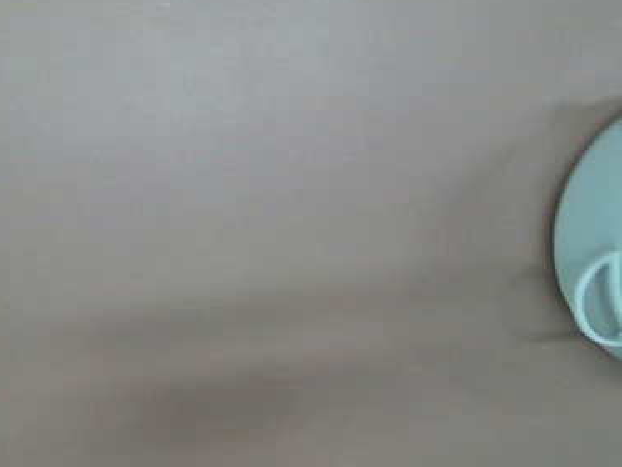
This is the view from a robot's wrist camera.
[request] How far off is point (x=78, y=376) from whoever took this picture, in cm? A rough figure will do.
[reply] 57 cm
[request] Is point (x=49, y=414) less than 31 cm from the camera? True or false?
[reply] False
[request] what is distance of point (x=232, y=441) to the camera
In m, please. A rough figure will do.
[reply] 0.60 m
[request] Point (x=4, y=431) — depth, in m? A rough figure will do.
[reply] 0.57 m
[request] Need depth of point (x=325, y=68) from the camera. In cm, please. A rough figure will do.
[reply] 57 cm
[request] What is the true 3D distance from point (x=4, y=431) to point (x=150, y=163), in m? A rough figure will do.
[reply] 0.29 m
